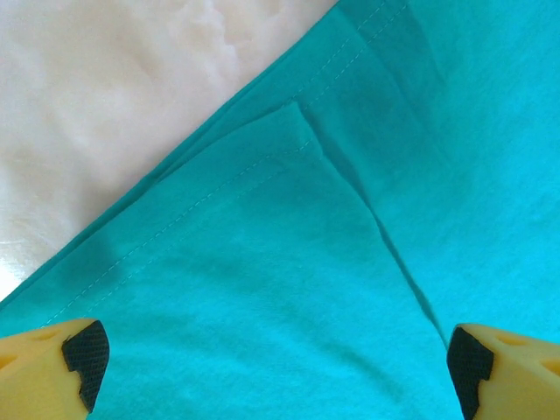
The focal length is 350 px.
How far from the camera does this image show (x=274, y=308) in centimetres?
13.4

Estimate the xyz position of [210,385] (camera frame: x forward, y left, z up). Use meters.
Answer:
(0.133, 0.025, -0.067)

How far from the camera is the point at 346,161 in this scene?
0.431 feet

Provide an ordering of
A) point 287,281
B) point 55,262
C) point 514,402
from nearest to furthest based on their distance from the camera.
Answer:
point 514,402
point 55,262
point 287,281

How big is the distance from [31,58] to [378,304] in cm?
15.0

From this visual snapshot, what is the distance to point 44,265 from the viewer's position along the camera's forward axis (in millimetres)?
110

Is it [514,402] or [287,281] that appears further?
[287,281]

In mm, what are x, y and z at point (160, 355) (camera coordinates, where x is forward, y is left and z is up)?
(125, 42, -52)

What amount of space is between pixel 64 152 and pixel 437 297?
15.8cm

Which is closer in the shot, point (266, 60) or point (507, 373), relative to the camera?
point (507, 373)

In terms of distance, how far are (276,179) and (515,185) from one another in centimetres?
11.4

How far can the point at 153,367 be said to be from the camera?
0.412 ft

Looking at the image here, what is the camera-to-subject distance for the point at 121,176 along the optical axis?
0.366ft

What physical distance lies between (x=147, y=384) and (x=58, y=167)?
82 millimetres

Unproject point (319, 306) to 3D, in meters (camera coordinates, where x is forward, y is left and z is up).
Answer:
(0.139, -0.018, -0.038)

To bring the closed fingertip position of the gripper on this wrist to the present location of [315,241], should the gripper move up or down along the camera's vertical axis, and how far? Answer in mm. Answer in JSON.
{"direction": "up", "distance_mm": 23}

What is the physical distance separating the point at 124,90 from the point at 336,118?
7.3cm

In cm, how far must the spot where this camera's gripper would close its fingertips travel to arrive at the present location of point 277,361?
5.2

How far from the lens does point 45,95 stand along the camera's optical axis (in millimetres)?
102

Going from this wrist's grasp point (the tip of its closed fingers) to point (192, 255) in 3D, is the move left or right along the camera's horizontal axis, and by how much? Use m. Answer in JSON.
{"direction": "left", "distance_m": 0.030}

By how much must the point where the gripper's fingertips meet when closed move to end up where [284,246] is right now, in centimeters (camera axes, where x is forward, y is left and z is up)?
(3.7, -0.3, 2.2)

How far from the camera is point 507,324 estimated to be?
6.76 inches

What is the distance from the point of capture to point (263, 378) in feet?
0.46

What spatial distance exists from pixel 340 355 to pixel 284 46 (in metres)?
0.12

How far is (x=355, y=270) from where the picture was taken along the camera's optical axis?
141 mm

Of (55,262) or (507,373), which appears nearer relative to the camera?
(507,373)

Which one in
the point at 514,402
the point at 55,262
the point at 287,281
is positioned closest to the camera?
the point at 514,402
